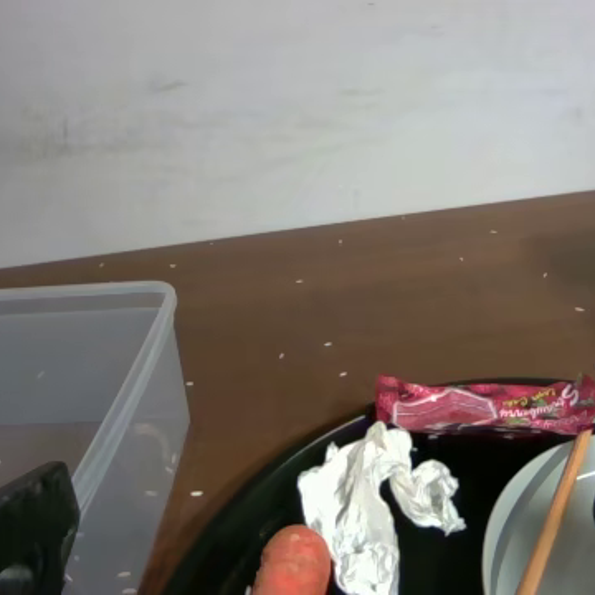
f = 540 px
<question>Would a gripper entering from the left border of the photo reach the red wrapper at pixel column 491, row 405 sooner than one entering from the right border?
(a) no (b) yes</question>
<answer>a</answer>
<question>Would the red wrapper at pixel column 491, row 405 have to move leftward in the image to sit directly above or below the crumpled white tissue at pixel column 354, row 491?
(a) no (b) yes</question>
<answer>b</answer>
